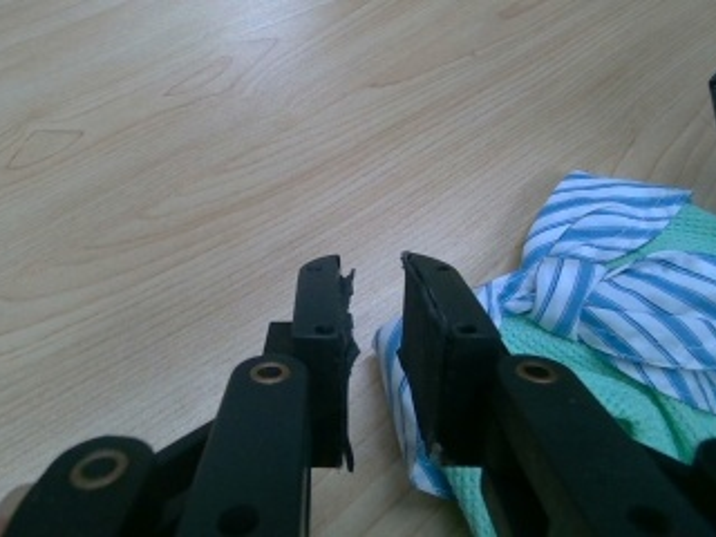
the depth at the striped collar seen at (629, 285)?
around 15.9 centimetres
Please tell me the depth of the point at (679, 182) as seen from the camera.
around 21.9 centimetres
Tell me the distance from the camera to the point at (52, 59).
around 20.0 centimetres
